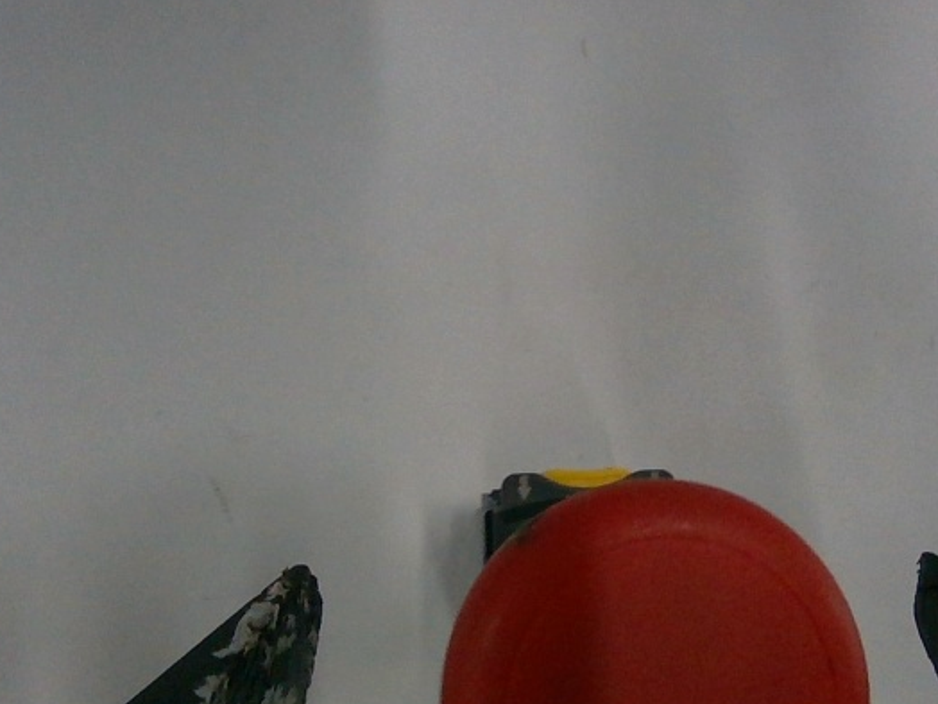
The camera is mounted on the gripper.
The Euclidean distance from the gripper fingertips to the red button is three centimetres.
